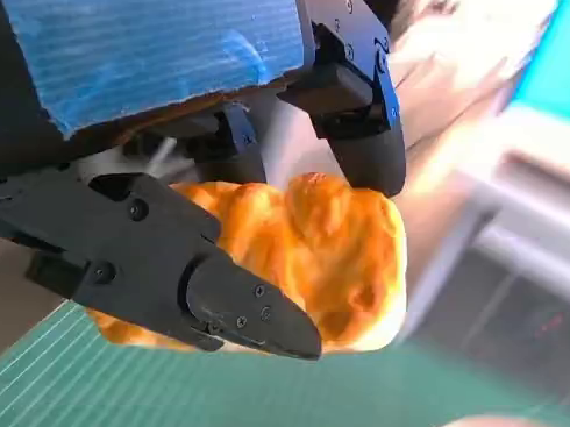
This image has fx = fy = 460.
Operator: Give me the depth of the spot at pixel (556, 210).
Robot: It's about 87.9cm away.
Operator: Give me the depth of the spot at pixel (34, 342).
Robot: It's about 32.0cm away.
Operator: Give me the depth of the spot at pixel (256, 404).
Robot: It's about 33.4cm away.
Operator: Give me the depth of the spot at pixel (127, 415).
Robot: It's about 29.7cm away.
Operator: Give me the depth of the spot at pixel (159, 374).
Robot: It's about 33.1cm away.
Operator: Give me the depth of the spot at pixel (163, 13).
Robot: It's about 6.0cm away.
